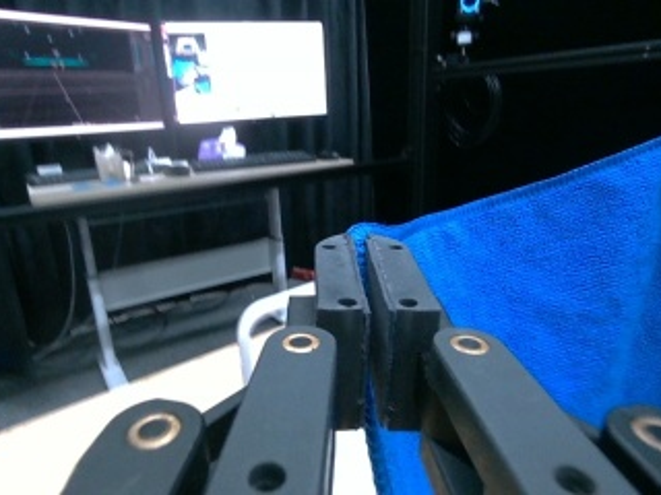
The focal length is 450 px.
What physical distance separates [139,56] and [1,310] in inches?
37.13

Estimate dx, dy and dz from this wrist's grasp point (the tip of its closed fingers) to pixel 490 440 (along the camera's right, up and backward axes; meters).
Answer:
(0.014, -0.016, 0.059)

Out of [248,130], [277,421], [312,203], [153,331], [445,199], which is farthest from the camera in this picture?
[312,203]

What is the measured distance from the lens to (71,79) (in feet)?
4.54

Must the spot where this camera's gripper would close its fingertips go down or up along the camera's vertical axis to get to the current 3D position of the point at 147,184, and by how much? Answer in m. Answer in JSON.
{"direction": "up", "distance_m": 0.182}

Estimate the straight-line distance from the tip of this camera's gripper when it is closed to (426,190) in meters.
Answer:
1.56

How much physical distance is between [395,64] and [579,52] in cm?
53.4

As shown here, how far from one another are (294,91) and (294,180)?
2.064 feet

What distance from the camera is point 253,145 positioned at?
7.220ft

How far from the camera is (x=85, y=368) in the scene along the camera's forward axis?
1.67 meters

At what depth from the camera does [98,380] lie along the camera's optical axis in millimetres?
1600

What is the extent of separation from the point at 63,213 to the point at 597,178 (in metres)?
1.06

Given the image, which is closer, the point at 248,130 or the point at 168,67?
the point at 168,67

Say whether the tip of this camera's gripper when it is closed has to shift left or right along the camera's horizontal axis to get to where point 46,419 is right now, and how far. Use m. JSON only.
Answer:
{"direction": "left", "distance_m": 0.304}

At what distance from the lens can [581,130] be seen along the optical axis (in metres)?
1.27

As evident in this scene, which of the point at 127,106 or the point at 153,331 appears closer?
the point at 127,106

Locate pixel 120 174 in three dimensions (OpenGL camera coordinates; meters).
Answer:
(-0.599, 0.209, -1.255)

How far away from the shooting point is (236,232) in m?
2.27

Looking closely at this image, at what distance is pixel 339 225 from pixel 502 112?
1375 millimetres

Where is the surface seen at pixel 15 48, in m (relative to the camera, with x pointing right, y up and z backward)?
(-0.924, 0.585, -1.272)

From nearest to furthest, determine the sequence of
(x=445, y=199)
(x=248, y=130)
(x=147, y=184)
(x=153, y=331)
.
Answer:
(x=147, y=184)
(x=445, y=199)
(x=153, y=331)
(x=248, y=130)

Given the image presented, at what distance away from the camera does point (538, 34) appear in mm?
1335

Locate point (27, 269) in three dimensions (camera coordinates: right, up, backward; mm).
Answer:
(-1195, -85, -1716)

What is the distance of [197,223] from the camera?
213.4cm

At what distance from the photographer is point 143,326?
1.98 meters

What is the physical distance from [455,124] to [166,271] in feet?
3.94

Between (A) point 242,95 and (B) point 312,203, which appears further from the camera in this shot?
(B) point 312,203
